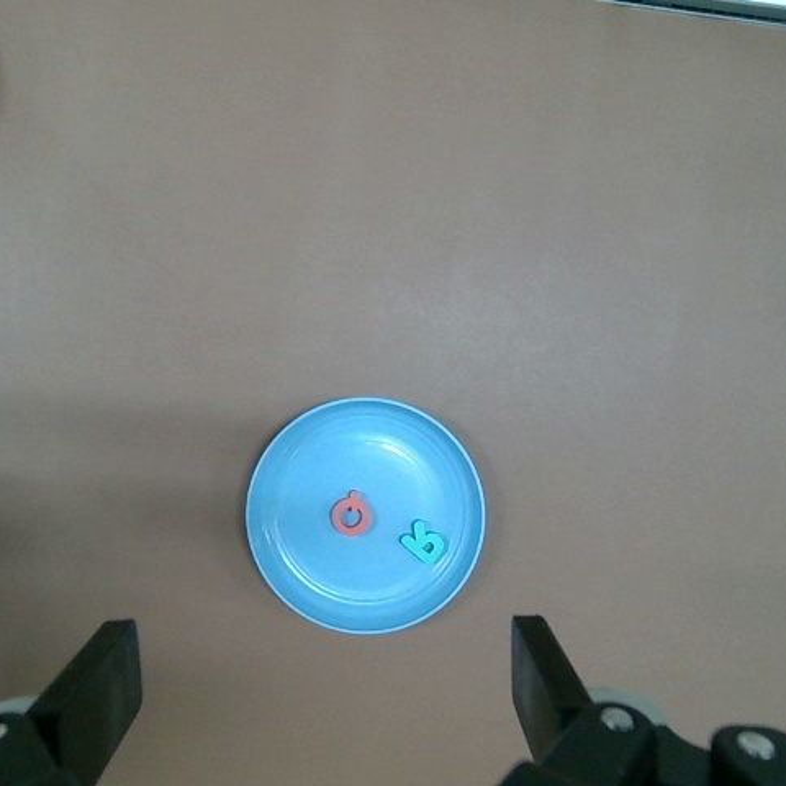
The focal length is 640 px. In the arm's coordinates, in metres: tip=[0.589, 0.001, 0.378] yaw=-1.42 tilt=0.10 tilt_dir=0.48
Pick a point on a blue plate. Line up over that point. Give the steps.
Blue plate: pixel (367, 500)
Going straight down, the gripper lands at: (366, 456)
Gap right in the image ≈ 0.000 m
Gap up in the image ≈ -0.037 m
Image right, in the arm's axes = (cos(yaw), sin(yaw)) = (cos(-1.42), sin(-1.42)) = (0.150, -0.989)
Image up, in the arm's axes = (-sin(yaw), cos(yaw)) = (0.989, 0.150)
Move = gap right * image right + gap up * image up = 0.000 * (0.150, -0.989) + (-0.037) * (0.989, 0.150) = (-0.037, -0.006) m
New position = tip + move = (0.589, 0.001) + (-0.037, -0.006) = (0.552, -0.005) m
Length of the move = sqrt((-0.037)^2 + (-0.006)^2) = 0.037 m
Lined up before the move (within 0.02 m)? 0.037 >= 0.02, so no
